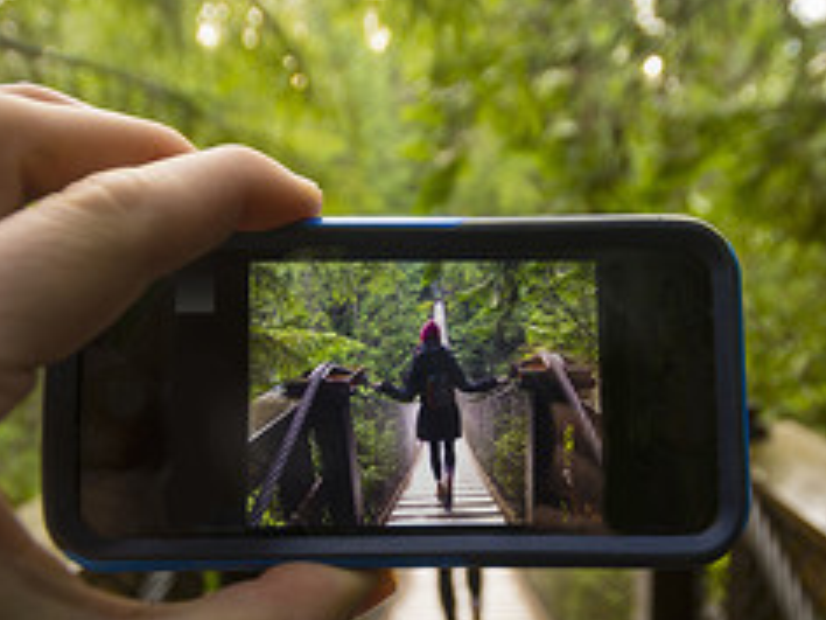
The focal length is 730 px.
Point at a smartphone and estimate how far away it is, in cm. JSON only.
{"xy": [414, 401], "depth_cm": 13.6}
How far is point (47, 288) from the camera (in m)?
0.097
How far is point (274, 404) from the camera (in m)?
0.135
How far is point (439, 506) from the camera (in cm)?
13.6
